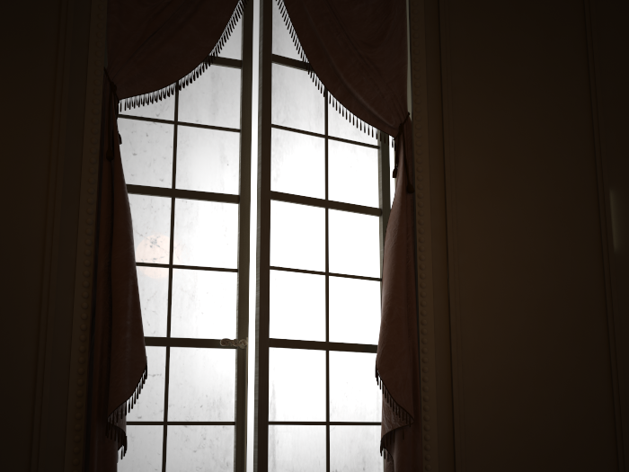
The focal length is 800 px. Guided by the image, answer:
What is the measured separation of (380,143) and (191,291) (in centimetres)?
112

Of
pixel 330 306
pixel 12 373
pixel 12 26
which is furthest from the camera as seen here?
pixel 330 306

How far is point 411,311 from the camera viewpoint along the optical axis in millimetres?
3227

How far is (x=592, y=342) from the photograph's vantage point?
10.7 ft

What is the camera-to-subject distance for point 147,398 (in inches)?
122

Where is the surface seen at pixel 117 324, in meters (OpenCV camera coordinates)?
(-0.68, 0.31, 2.75)

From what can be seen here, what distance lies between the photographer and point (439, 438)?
3.17 m

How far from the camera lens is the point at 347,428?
330cm

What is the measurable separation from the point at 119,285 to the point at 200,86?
1.09 m

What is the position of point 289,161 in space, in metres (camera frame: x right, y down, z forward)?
(-0.11, -0.32, 3.45)

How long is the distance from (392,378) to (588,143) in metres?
1.36

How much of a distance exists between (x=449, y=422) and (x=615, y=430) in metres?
0.67

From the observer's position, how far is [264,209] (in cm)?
331

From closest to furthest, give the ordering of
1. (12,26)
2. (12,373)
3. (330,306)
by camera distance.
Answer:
1. (12,373)
2. (12,26)
3. (330,306)

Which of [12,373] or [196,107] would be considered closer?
[12,373]

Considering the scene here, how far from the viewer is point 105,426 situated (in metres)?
2.73

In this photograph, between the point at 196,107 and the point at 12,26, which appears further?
the point at 196,107

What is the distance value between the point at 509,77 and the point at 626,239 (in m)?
0.87

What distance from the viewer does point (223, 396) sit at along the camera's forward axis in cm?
320

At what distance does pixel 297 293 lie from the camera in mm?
3325

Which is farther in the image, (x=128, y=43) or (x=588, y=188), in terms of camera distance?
(x=588, y=188)

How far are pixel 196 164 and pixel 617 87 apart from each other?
1.87m

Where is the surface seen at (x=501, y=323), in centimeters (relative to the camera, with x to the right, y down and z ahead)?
(78, 36, 330)
